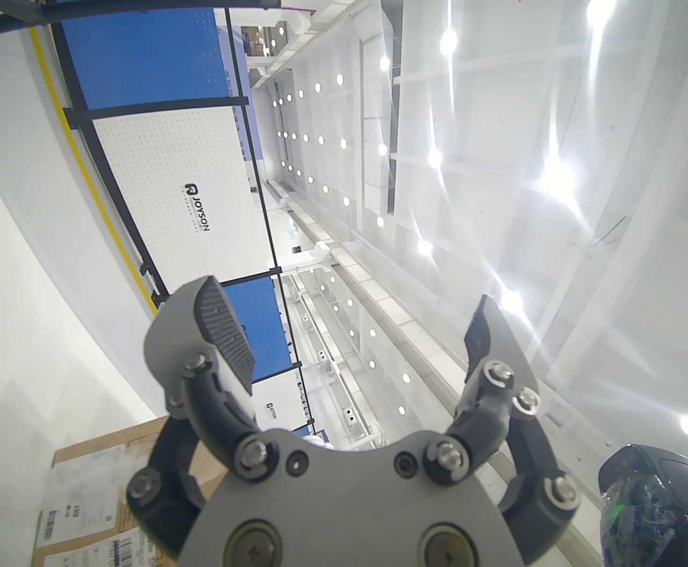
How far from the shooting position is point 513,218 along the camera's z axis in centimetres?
379.6

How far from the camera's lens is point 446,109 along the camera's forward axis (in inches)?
159.52

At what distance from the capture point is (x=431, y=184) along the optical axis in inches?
190.70

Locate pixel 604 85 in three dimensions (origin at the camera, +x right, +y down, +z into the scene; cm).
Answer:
(269.9, -211.0, 239.3)

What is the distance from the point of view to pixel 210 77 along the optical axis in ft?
5.70

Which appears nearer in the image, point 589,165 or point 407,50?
point 589,165

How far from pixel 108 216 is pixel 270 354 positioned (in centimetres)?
203.1

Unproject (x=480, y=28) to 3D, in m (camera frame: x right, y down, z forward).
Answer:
(1.733, -3.410, 3.158)

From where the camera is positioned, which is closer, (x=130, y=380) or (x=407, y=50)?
(x=130, y=380)

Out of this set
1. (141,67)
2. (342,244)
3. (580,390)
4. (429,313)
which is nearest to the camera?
(141,67)

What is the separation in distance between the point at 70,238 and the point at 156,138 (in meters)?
0.90

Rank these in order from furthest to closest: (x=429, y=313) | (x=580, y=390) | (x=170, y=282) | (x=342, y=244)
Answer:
(x=342, y=244)
(x=429, y=313)
(x=580, y=390)
(x=170, y=282)

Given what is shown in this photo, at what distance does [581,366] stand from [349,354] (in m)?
5.23

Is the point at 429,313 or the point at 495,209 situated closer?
the point at 495,209

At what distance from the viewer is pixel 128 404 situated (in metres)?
0.51

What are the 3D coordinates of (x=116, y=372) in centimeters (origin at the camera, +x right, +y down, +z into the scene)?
(-47.6, 18.1, 49.8)

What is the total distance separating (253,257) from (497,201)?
11.999 feet

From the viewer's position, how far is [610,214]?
9.217 feet

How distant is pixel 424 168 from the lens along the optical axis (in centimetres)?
486.4

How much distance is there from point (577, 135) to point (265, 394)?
498.2 centimetres

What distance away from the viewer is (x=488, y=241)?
4267 mm

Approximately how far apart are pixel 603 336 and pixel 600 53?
327.3 cm

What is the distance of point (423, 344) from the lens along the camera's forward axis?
5.41m
